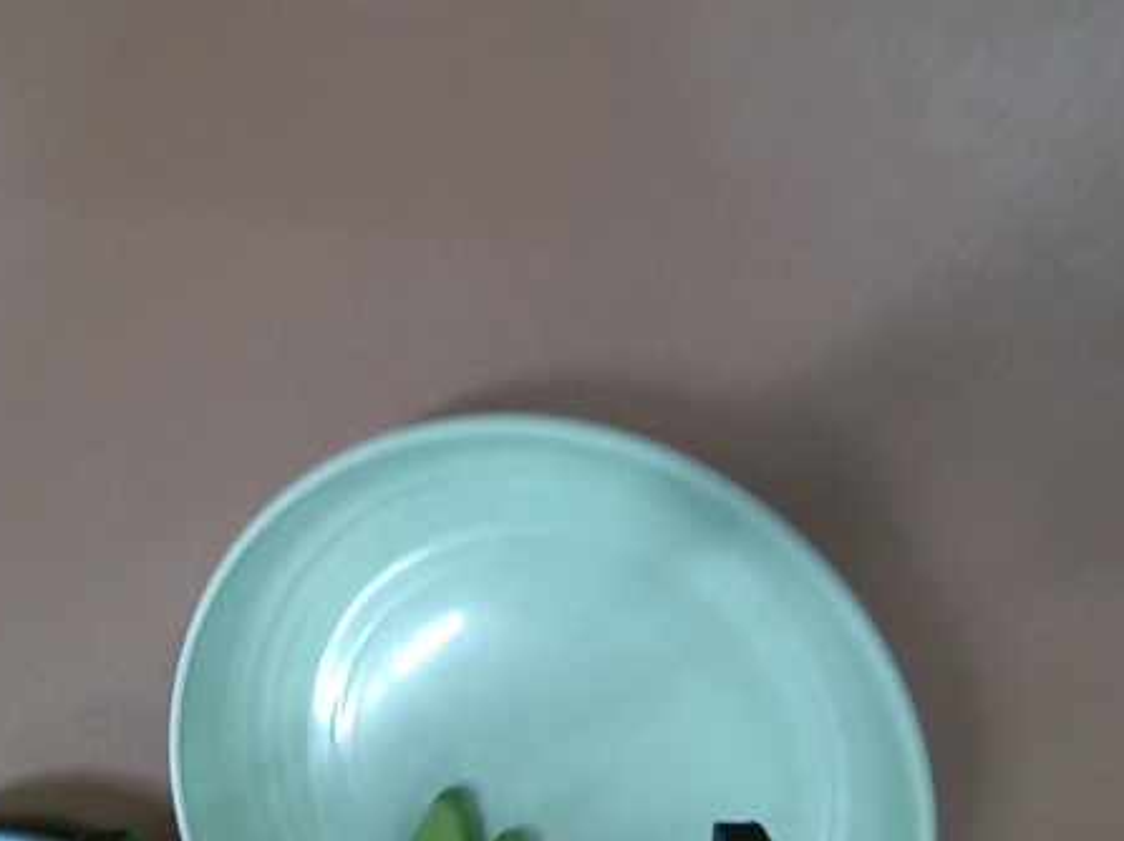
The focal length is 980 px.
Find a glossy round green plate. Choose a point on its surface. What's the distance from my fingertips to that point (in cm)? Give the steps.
Where the fingertips would meet: at (429, 839), depth ≈ 16.4 cm
Glossy round green plate: at (691, 560), depth ≈ 24.3 cm
Forward = object depth - fingertip depth = 24.3 - 16.4 = 7.9 cm
Right of the fingertips ≈ 6.0 cm
Down from the fingertips ≈ -4.1 cm
Total distance = √(forward² + right² + down²) = √(7.9² + 6.0² + (-4.1)²) = 10.7 cm
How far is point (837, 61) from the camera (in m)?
0.227
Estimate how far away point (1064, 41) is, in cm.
21.4
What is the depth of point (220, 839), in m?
0.280
